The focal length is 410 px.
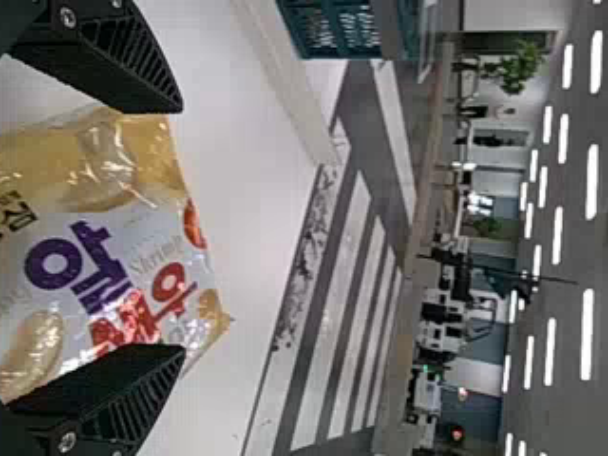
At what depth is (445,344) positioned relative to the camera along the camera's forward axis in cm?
907.8

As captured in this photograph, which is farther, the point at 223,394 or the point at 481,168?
the point at 481,168

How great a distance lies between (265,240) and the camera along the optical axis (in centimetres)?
57.8

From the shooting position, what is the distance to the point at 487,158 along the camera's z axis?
12563 millimetres

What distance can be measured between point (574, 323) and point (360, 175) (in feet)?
16.123

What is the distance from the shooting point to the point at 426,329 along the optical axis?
8.704 m

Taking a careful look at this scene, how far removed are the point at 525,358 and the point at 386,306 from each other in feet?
21.057

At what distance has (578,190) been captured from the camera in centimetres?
707.3

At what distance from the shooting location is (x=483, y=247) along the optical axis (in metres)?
13.142

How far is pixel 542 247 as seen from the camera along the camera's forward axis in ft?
31.096

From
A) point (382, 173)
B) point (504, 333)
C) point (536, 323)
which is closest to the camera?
point (382, 173)

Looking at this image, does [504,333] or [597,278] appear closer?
[597,278]

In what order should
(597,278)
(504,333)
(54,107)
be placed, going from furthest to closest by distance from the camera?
(504,333), (597,278), (54,107)

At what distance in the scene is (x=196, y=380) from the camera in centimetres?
47.3

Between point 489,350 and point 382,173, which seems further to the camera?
point 489,350

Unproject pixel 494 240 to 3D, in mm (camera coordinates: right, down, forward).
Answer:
(6278, 407, 13092)

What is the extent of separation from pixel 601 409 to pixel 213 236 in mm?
5833

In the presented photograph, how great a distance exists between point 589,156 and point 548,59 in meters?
3.956

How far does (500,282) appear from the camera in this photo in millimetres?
6065

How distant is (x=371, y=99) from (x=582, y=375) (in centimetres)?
486.0

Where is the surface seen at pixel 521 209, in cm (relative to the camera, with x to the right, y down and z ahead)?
(698.3, -57.9, 1270.2)

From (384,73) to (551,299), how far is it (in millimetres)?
6512

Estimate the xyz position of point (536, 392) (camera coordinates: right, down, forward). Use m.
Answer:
(4.755, 3.364, 8.048)
